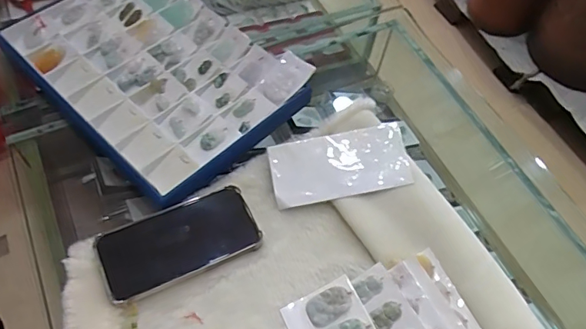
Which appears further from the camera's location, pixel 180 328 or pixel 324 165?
pixel 324 165

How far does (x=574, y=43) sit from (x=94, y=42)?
5.326 ft

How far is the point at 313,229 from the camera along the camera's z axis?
1.731ft

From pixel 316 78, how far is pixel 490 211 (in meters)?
0.352

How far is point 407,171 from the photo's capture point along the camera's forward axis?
53.4cm

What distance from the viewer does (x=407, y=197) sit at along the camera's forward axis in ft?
1.732

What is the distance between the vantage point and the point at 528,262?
69.4 centimetres

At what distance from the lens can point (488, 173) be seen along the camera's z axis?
0.730 meters

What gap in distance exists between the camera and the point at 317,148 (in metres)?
0.554

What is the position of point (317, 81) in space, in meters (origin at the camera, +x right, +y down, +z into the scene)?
(0.041, -0.141, 0.800)

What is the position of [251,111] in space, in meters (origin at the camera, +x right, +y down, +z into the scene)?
(-0.051, -0.066, 0.582)

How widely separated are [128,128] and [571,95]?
1.665 meters

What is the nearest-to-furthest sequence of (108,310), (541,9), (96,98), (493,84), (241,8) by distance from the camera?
(108,310)
(96,98)
(241,8)
(541,9)
(493,84)

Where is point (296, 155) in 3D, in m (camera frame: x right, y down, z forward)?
(0.004, -0.010, 0.557)

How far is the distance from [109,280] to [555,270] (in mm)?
599

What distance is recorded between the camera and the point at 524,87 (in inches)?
70.37

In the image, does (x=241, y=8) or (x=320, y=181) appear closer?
(x=320, y=181)

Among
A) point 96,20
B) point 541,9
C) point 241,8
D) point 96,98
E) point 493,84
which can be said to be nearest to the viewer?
point 96,98

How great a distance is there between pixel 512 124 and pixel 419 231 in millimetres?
1454

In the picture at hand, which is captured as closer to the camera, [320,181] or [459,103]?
[320,181]

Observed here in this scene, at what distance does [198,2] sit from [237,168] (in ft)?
0.897

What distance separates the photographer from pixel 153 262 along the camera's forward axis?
1.565 ft

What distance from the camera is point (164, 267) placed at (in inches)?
18.79
